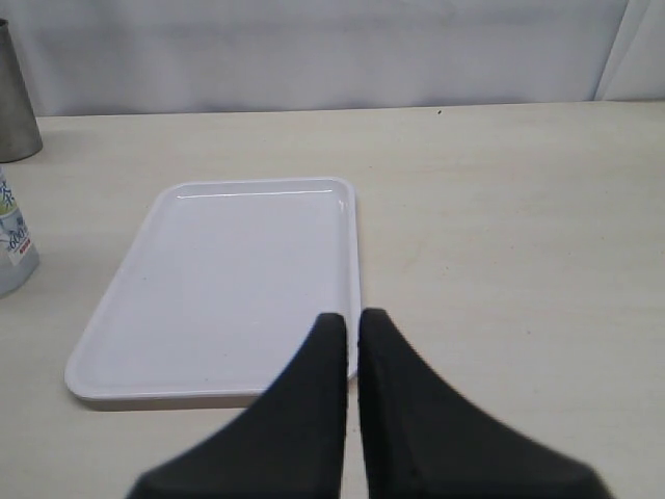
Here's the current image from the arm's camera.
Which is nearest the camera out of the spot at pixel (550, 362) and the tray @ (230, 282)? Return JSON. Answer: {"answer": "spot at pixel (550, 362)"}
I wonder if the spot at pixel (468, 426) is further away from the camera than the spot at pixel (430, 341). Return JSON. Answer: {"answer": false}
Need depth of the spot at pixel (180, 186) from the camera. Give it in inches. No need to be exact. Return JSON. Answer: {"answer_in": 21}
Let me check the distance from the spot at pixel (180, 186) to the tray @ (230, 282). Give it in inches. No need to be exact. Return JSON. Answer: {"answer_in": 7}
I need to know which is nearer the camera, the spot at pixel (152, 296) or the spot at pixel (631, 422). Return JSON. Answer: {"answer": "spot at pixel (631, 422)"}
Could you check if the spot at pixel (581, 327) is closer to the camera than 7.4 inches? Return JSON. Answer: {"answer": false}
